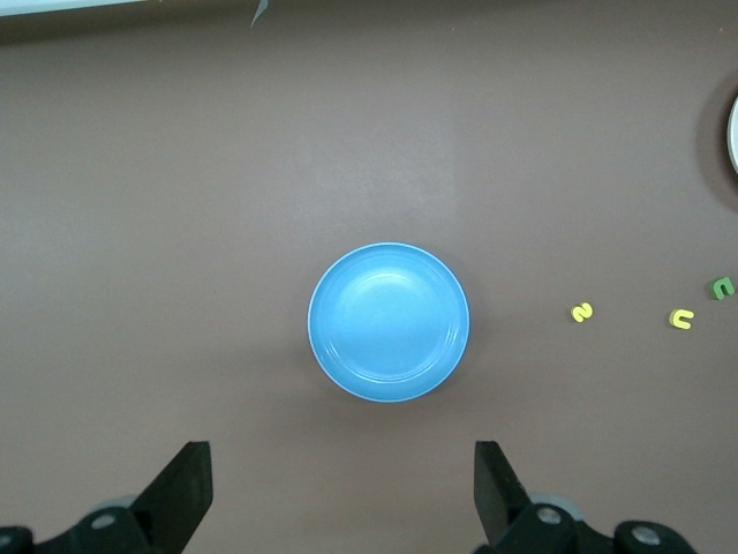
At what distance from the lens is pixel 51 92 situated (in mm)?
553

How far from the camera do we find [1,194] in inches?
22.13

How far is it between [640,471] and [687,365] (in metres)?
0.152

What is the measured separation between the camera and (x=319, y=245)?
56.5cm

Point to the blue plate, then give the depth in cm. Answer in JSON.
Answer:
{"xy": [390, 322], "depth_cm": 56.6}

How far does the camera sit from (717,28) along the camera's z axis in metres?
0.544

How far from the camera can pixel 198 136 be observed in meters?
0.556

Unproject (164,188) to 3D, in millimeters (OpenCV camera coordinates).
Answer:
(-263, -118, 561)

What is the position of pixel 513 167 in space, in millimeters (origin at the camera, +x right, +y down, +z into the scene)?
(176, -143, 557)

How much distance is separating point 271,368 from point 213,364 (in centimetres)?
7.5

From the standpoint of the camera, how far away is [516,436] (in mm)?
580

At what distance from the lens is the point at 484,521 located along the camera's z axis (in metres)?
0.133

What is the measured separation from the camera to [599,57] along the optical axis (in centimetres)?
54.7

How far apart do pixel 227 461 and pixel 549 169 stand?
55.9 centimetres

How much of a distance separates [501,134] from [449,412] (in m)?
0.359
